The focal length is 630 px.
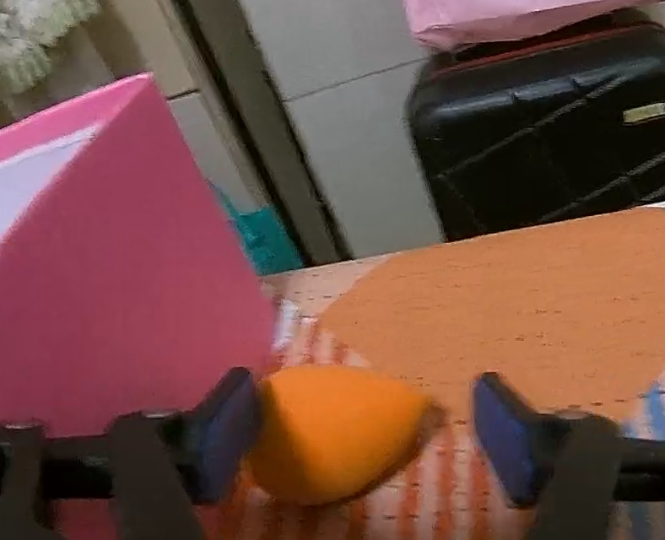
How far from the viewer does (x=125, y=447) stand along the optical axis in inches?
3.78

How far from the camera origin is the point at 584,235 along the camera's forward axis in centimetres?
22.7

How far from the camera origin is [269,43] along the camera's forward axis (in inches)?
34.63

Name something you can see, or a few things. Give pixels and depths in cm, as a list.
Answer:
- black suitcase (555, 132): 66.7 cm
- pink box (83, 292): 14.4 cm
- orange teardrop sponge (332, 435): 16.0 cm
- patterned bedspread (521, 300): 21.2 cm

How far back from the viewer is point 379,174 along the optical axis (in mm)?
990

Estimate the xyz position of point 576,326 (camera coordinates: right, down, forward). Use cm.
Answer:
(7.9, 1.9, 19.3)

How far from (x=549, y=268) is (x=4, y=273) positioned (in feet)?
0.584

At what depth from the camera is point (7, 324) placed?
11.8cm

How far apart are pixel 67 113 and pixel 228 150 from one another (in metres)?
0.946

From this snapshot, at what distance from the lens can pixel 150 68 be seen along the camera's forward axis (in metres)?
1.053

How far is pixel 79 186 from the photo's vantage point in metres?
0.150

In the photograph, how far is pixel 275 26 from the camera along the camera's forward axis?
2.829 ft

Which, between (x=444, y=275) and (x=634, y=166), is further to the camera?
(x=634, y=166)

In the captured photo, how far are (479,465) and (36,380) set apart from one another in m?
0.117

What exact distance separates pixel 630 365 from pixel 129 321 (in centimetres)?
14.3

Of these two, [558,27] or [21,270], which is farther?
[558,27]

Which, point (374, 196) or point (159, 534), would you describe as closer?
point (159, 534)

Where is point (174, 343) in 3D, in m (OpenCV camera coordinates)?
(-0.046, 0.022, 0.178)
